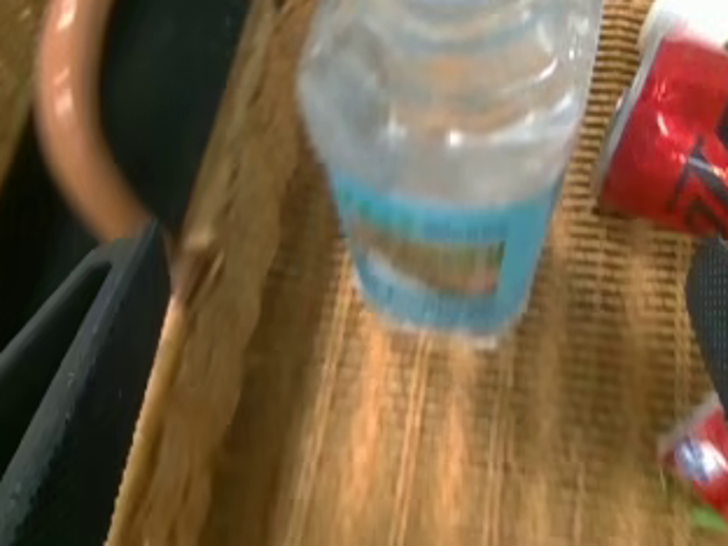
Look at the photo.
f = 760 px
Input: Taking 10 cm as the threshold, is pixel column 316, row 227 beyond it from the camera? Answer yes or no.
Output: Yes.
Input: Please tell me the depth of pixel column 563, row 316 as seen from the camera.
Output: The camera is 26.3 cm from pixel column 563, row 316.
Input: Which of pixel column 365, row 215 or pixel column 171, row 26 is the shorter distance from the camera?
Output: The nearer one is pixel column 365, row 215.
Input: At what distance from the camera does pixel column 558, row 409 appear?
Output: 25.0 cm from the camera.
